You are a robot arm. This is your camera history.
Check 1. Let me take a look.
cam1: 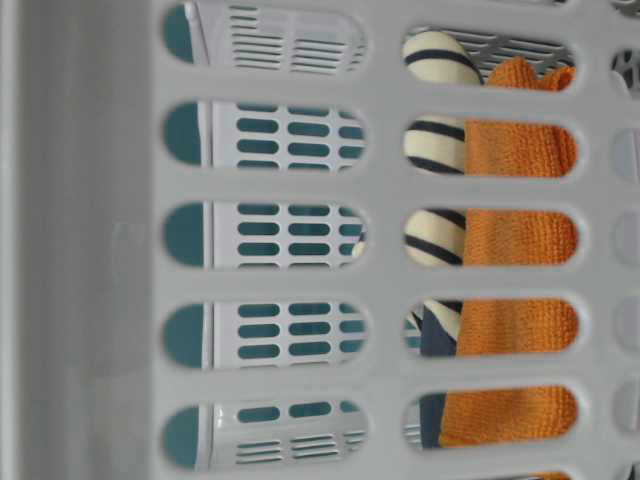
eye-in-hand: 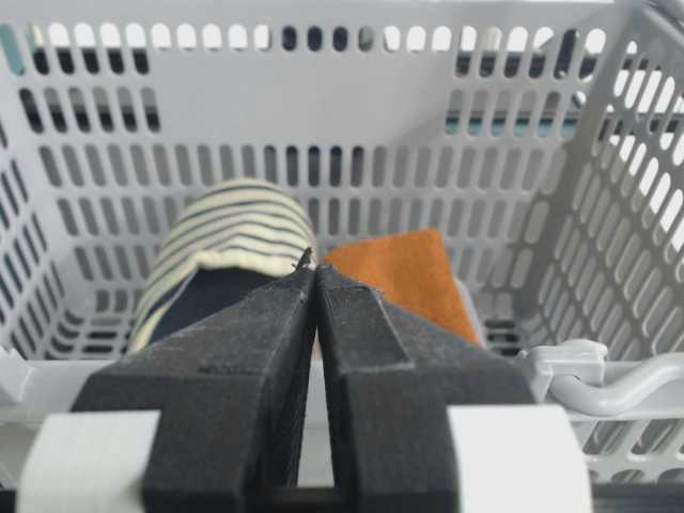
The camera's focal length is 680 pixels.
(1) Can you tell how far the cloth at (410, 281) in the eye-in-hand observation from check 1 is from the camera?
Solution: About 42cm.
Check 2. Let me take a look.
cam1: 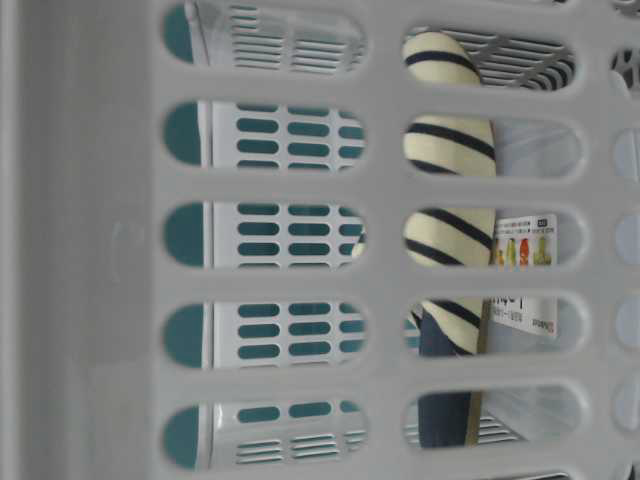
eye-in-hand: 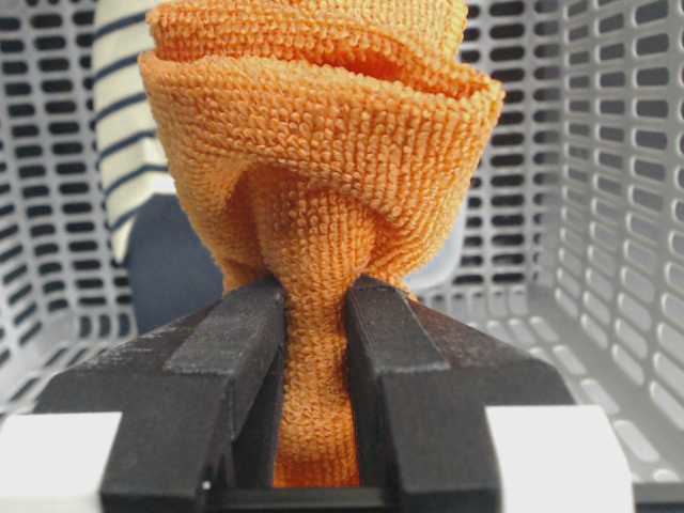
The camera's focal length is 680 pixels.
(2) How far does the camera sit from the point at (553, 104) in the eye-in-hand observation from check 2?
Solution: About 45cm.
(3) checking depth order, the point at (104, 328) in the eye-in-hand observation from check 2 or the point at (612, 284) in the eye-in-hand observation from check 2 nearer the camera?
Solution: The point at (612, 284) in the eye-in-hand observation from check 2.
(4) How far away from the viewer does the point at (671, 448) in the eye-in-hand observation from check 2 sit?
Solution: About 33cm.
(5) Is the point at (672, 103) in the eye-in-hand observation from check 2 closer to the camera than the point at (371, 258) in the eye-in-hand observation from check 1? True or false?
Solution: True.
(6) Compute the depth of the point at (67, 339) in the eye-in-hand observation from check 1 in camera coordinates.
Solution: About 53cm.
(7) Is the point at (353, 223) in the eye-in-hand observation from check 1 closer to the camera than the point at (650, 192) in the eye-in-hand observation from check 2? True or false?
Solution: False.
